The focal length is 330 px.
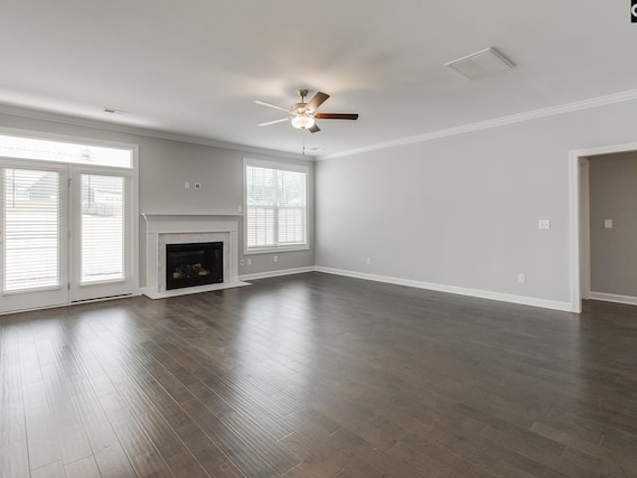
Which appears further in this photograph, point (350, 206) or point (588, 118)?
point (350, 206)

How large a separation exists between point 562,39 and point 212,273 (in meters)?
6.16

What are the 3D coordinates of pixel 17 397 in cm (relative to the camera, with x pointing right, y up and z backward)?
(-220, -116, -240)

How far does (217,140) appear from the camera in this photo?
655cm

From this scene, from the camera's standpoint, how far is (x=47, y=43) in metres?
2.94

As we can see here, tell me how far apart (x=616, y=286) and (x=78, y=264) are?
27.4 ft

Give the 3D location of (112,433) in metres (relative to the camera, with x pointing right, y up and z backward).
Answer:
(-1.25, -1.18, -1.99)

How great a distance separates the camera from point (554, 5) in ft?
8.00

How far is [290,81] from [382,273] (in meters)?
4.48

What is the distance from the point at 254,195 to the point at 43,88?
4.01 m

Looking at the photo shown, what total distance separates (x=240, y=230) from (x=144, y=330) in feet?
11.5

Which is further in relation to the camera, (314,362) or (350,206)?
(350,206)

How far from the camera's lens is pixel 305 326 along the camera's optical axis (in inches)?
161

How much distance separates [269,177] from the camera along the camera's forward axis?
7.65 meters

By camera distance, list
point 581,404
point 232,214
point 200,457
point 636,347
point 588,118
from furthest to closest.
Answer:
1. point 232,214
2. point 588,118
3. point 636,347
4. point 581,404
5. point 200,457

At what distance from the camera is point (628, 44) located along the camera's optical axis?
2.97 metres

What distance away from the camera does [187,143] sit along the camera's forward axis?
20.7ft

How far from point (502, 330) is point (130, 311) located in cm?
489

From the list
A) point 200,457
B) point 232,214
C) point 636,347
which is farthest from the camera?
point 232,214

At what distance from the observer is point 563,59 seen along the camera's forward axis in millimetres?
3260

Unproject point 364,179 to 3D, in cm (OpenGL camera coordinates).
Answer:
(101, 131, -730)

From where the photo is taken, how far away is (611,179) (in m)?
5.20
